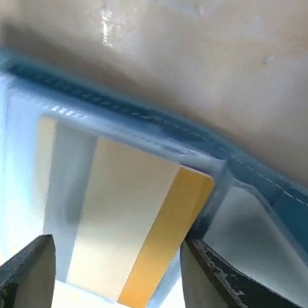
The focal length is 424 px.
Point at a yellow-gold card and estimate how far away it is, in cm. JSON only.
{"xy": [157, 236], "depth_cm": 13.9}
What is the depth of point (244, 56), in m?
0.10
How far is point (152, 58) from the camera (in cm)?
11.5
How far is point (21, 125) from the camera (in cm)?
13.3
